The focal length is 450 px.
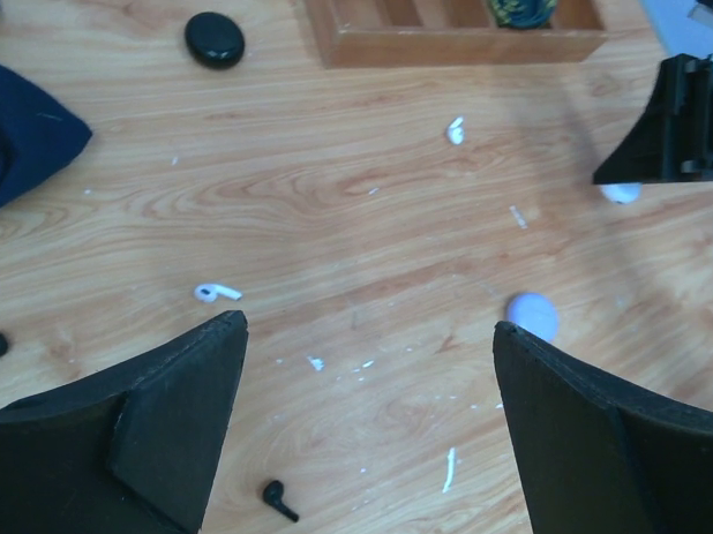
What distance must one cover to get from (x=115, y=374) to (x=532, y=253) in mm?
418

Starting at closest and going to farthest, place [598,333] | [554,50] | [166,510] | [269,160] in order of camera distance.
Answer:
[166,510] < [269,160] < [598,333] < [554,50]

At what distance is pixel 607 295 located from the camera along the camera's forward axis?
46.2cm

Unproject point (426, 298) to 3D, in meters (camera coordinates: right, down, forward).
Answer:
(0.061, 0.027, 0.391)

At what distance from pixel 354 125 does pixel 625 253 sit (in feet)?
1.080

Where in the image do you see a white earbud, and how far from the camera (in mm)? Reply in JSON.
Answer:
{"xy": [219, 293], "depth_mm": 335}

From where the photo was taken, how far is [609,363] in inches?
17.23

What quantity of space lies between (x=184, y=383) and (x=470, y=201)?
377mm

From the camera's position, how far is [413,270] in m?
0.395

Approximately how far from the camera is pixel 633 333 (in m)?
0.459

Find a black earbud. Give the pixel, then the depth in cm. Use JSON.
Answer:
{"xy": [275, 498], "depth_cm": 30.2}

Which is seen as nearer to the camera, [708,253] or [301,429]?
[301,429]

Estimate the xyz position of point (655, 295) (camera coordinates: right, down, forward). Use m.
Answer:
(0.331, 0.032, 0.485)

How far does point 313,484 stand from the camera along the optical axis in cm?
32.0

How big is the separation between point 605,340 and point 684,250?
0.187 meters

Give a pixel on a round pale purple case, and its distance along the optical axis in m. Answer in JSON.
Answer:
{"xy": [533, 315], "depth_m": 0.399}

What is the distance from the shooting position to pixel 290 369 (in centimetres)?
33.7

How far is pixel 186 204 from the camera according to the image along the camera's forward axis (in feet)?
1.136

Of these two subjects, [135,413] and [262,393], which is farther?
[262,393]

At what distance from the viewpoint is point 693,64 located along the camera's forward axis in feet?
1.138
